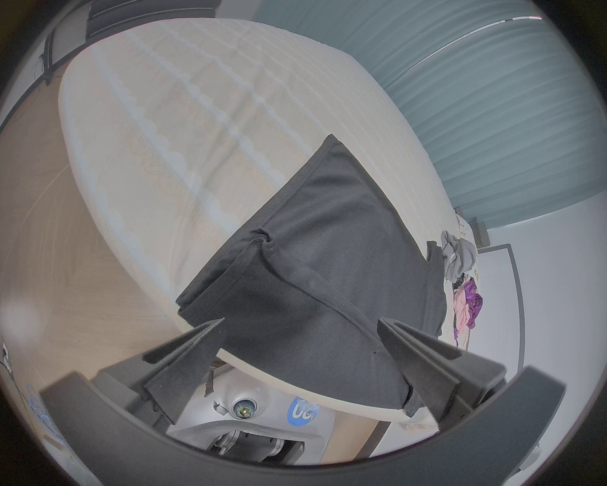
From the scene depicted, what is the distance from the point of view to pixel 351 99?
36.1 cm

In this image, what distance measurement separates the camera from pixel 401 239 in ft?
0.998

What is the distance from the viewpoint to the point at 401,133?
0.561m

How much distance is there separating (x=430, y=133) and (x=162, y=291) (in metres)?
1.760

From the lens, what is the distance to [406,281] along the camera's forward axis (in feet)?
0.946

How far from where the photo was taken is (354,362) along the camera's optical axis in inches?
6.89

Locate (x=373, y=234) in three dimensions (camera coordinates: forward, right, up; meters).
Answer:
(0.250, 0.113, 0.014)

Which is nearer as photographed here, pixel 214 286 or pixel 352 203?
pixel 214 286

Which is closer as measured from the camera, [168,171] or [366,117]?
[168,171]

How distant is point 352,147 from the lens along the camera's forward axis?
0.940 ft

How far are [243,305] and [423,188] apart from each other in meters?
0.702

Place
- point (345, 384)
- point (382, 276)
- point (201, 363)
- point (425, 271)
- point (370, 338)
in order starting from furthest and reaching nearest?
point (425, 271) > point (382, 276) > point (370, 338) > point (345, 384) > point (201, 363)

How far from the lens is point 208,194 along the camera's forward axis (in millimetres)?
135

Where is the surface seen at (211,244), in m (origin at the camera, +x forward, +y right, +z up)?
(0.130, -0.078, -0.001)

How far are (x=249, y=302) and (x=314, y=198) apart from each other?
0.137 meters

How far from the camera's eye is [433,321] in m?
0.351

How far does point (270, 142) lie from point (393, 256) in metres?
0.270

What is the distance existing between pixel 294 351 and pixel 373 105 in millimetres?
747

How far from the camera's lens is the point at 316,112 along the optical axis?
252 mm

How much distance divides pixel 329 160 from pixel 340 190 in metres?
0.050

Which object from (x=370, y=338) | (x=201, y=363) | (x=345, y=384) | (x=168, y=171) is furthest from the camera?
(x=370, y=338)

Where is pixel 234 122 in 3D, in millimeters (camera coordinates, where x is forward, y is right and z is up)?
(160, -81, 144)

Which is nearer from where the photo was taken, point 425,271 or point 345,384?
point 345,384
